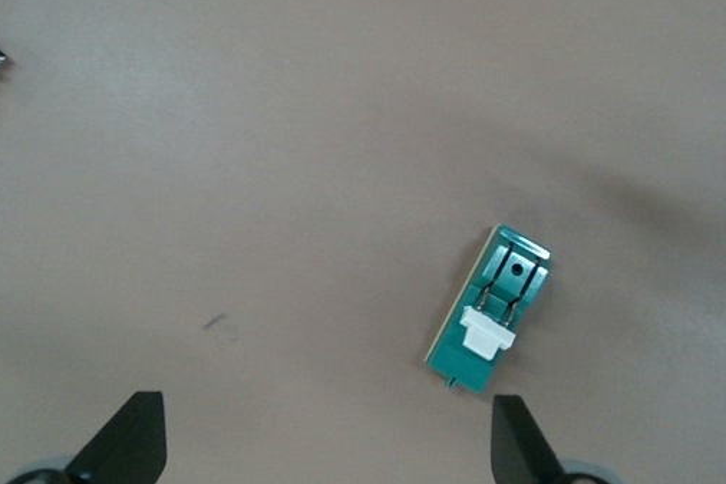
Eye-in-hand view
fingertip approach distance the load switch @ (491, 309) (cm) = 23.8
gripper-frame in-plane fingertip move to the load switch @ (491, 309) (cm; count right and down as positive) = 10.3, 2.6
